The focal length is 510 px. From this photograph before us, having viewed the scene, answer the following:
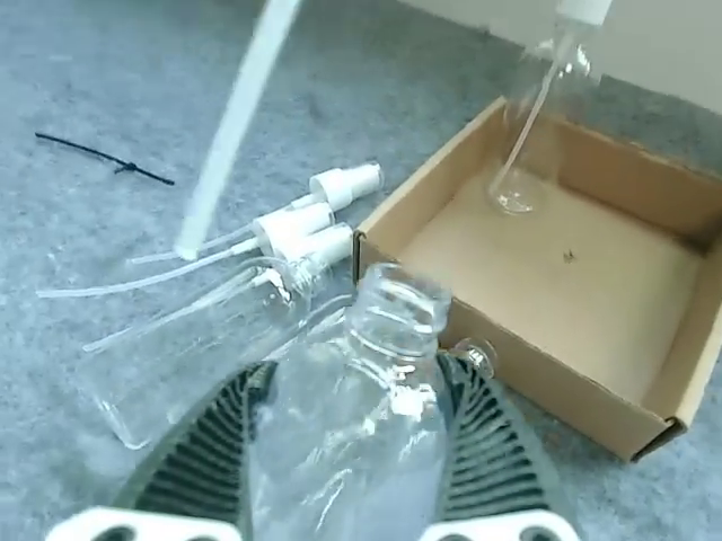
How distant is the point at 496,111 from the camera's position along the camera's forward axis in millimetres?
304

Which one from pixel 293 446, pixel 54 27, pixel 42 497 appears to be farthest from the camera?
pixel 54 27

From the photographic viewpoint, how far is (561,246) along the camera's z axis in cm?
28.8

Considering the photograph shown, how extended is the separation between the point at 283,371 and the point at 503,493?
0.05 meters

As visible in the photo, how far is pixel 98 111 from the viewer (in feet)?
1.16

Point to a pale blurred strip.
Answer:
[238, 125]

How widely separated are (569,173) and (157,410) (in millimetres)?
264

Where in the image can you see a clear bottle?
(361, 418)

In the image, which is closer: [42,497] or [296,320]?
[42,497]

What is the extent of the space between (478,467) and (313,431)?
0.04 metres

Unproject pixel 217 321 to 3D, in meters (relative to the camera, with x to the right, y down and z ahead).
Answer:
(-0.076, 0.025, 0.248)

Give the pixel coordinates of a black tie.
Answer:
(107, 158)

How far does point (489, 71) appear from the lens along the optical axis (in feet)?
1.34

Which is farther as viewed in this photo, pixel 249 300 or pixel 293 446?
pixel 249 300

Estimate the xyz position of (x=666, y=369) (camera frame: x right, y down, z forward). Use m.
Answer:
(0.132, 0.044, 0.231)

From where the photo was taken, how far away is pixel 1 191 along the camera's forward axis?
0.30 m

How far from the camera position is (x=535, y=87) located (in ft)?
0.84

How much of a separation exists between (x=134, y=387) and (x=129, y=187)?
0.14 m

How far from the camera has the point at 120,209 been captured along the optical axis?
29.4 cm

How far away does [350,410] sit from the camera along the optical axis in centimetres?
10.9

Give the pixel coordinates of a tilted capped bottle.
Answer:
(530, 125)
